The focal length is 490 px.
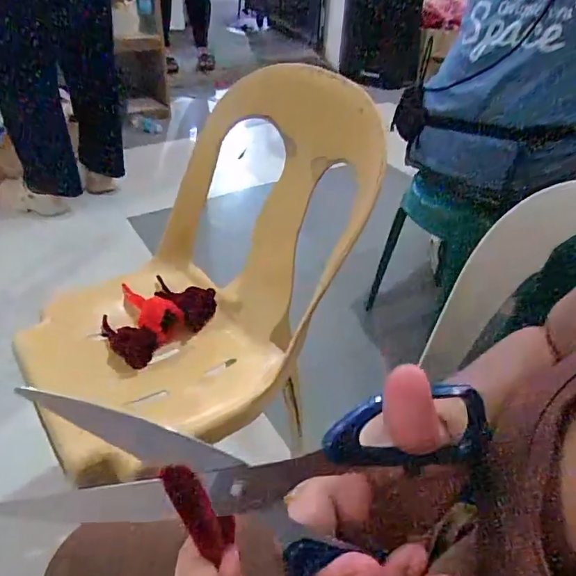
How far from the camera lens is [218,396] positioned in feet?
2.383

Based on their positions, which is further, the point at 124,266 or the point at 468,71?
the point at 124,266

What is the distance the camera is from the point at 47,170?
1710 mm

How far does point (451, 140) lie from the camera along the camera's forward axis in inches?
38.49

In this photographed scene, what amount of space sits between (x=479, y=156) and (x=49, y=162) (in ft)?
4.620

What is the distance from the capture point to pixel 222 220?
193.0cm

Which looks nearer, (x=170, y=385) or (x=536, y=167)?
(x=170, y=385)

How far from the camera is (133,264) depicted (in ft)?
6.197

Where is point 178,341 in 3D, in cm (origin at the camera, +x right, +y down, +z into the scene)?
(-17.8, 8.8, 80.3)

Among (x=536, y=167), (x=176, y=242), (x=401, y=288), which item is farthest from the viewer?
(x=401, y=288)

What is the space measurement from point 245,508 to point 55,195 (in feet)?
5.887

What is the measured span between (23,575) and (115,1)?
6.774 ft

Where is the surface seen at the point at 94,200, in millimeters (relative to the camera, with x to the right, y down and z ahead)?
(-705, -321, 1805)

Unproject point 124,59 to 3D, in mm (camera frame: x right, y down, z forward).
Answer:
(-810, -1135, 2456)

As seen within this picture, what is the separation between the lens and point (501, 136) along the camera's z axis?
3.124 feet

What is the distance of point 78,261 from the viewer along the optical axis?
5.842 feet

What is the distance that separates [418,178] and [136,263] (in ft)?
3.850

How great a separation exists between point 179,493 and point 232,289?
737 millimetres

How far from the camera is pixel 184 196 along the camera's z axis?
867 mm

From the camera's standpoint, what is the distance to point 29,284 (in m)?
1.698

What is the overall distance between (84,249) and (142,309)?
112.9 cm

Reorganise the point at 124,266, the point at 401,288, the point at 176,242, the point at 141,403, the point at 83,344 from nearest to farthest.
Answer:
the point at 141,403 < the point at 83,344 < the point at 176,242 < the point at 401,288 < the point at 124,266

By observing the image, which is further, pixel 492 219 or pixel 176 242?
pixel 492 219
